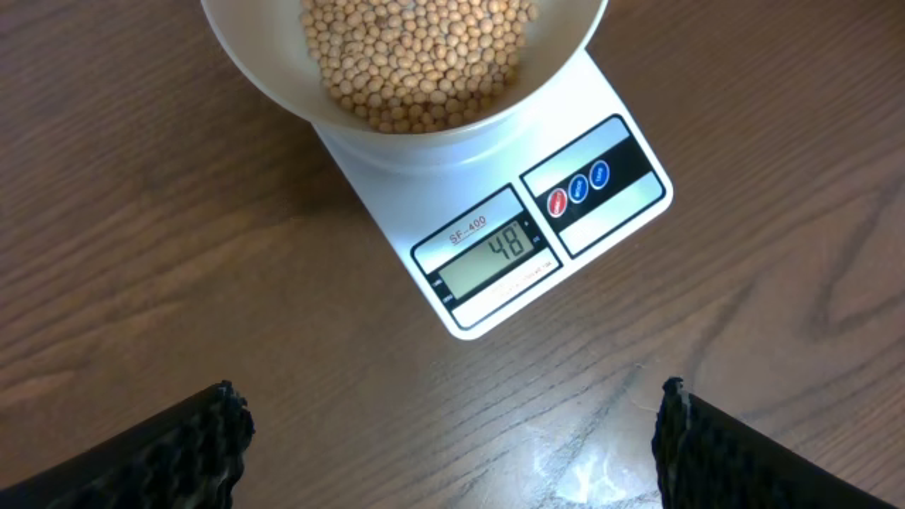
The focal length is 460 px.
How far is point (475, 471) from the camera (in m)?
0.262
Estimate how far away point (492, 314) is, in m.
0.253
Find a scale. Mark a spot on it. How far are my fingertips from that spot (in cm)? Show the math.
Where the fingertips would meet: at (451, 417), depth ≈ 9.5 cm
Scale: at (532, 195), depth ≈ 25.4 cm
Forward = object depth − fingertip depth = 25.4 − 9.5 = 15.9 cm
Right of the fingertips ≈ 4.3 cm
Down from the fingertips ≈ -6.6 cm
Total distance = √(forward² + right² + down²) = √(15.9² + 4.3² + (-6.6)²) = 17.7 cm
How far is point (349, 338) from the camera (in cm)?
26.7
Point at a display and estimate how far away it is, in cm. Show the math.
Location: (504, 248)
Opposite edges: (447, 286), (525, 233)
Size in pixels = √((525 − 447)² + (286 − 233)²) = 94 px
Physical size ≈ 5.2 cm
Distance = focal length × physical size ÷ size in pixels = 460 × 5.2 ÷ 94 = 25.4 cm
